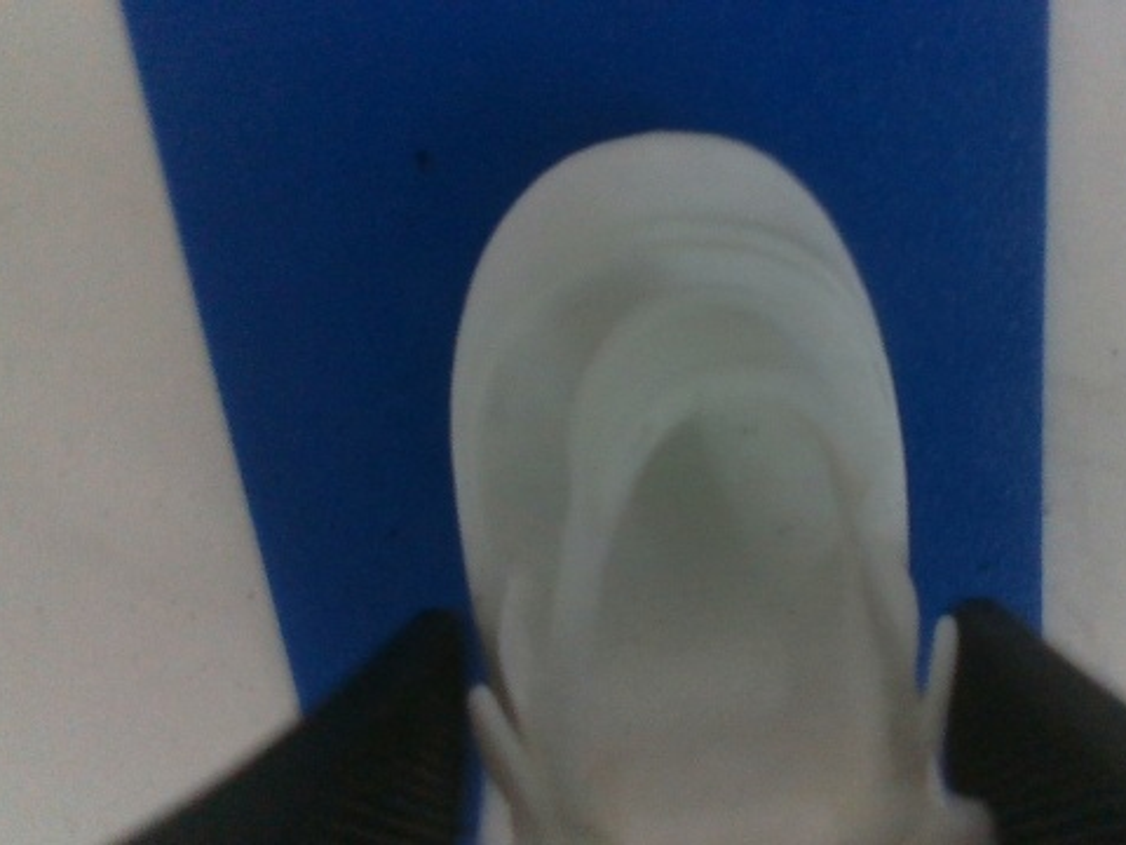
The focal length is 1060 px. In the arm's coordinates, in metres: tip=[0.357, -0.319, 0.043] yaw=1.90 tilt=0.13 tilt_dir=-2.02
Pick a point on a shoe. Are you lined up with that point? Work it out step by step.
Shoe: pixel (693, 447)
Going straight down, the gripper lands at: (714, 677)
Offset right in the picture ≈ -0.002 m
Offset up in the picture ≈ 0.025 m
Picture right, in the arm's axes = (cos(yaw), sin(yaw)) = (cos(1.90), sin(1.90)) = (-0.323, 0.946)
Picture up, in the arm's axes = (-sin(yaw), cos(yaw)) = (-0.946, -0.323)
Move = offset right × picture right + offset up × picture up = -0.002 × (-0.323, 0.946) + 0.025 × (-0.946, -0.323) = (-0.023, -0.010) m
Target = tip + move = (0.357, -0.319) + (-0.023, -0.010) = (0.334, -0.329) m
Length of the move = √((-0.023)² + (-0.010)²) = 0.025 m
Lined up (within 0.02 m)? 0.025 ≥ 0.02, so no
